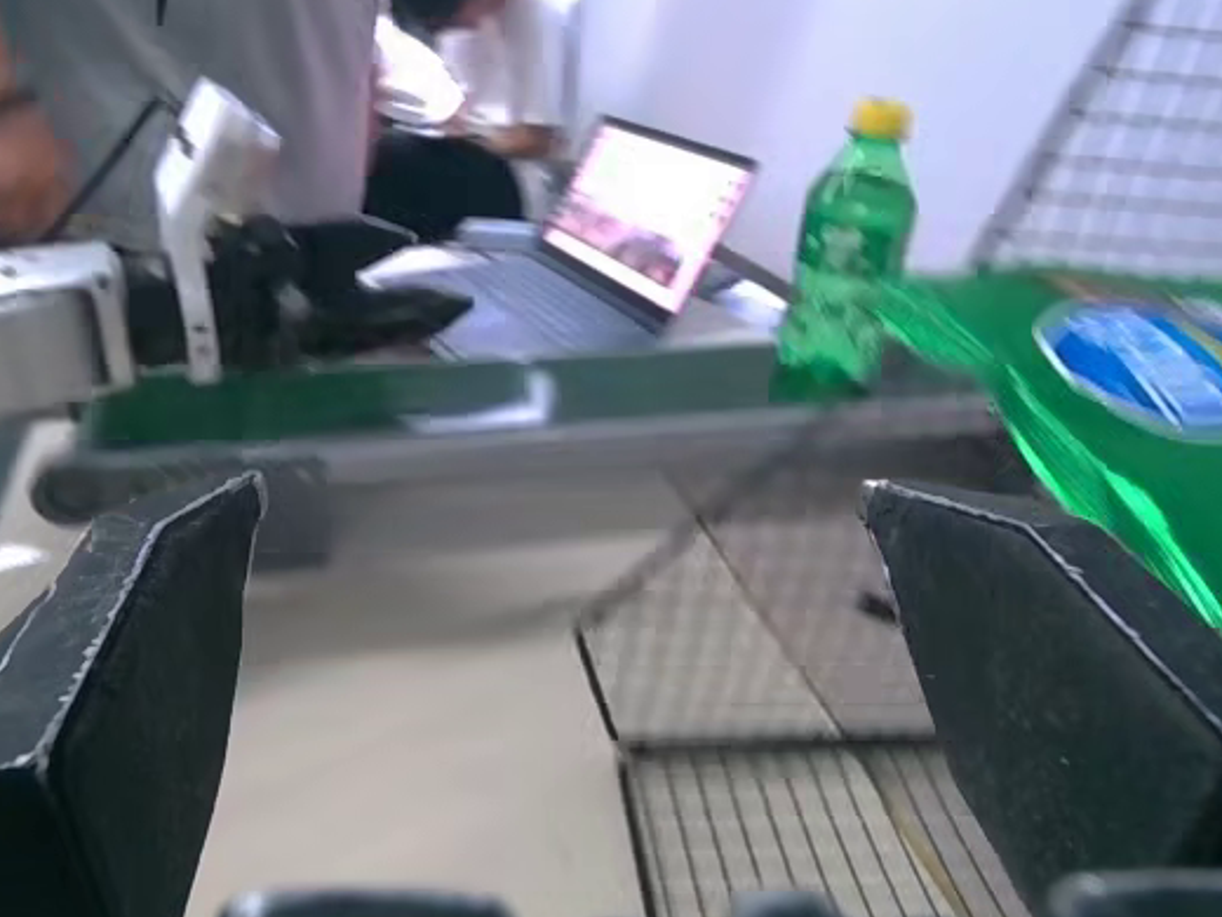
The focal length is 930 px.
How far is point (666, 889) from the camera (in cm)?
30.4
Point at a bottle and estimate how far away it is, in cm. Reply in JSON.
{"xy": [863, 203], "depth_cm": 51.8}
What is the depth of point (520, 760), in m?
0.348
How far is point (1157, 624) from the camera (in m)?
0.066
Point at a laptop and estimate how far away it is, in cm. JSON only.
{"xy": [560, 313], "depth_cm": 98.3}
